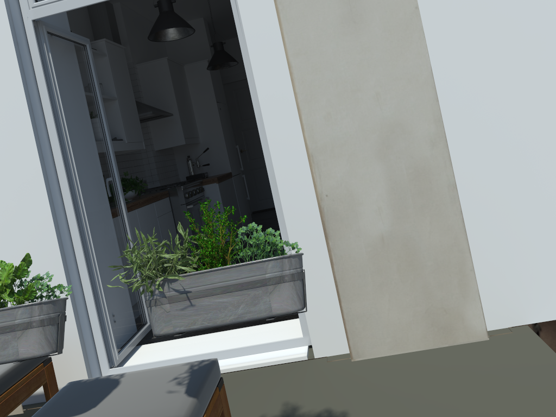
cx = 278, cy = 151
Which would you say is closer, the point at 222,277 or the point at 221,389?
the point at 222,277

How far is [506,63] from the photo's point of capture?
2.24m

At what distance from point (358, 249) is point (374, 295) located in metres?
0.23

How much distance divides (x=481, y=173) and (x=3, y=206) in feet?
8.07

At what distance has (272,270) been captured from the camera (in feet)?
4.30

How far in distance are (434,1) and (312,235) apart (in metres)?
1.27

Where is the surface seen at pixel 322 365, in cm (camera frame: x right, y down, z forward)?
(21, 103, 231)

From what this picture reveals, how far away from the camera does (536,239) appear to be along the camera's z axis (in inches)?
88.7

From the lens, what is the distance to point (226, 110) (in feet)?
21.8

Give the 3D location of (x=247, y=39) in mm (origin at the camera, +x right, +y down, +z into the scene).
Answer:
(-150, -554, 2373)

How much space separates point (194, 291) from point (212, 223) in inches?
8.1

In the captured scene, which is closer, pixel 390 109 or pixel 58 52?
pixel 390 109

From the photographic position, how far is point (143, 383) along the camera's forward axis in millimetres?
1654

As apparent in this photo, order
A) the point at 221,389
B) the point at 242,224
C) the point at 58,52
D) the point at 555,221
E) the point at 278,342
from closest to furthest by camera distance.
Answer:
the point at 221,389 → the point at 555,221 → the point at 278,342 → the point at 242,224 → the point at 58,52

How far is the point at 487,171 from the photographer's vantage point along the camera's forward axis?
2.27 m

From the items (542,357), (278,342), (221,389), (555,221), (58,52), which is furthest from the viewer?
(58,52)

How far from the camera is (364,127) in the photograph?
7.33 ft

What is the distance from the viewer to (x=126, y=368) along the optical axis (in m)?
2.64

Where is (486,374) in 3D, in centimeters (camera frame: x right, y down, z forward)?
(84, 90, 193)

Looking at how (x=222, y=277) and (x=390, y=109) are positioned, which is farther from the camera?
(x=390, y=109)

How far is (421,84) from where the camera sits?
2197mm

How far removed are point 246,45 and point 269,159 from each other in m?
0.61

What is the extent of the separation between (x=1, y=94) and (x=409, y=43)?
2.10 m
